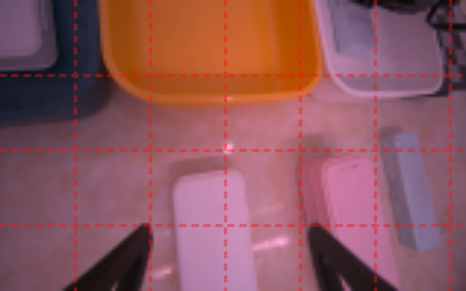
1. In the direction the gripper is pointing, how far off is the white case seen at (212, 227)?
Around 0.068 meters forward.
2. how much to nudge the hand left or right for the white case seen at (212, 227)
0.022 meters to the left, approximately.
